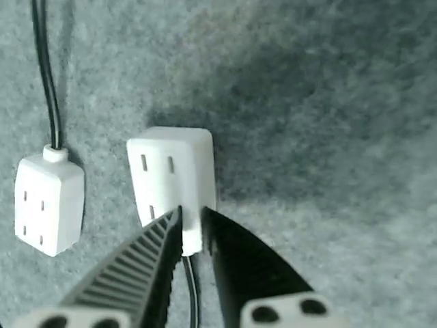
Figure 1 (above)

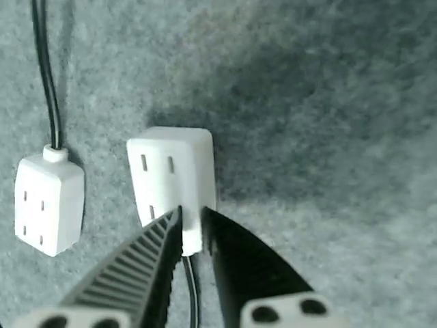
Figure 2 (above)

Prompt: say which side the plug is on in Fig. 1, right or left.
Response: Left.

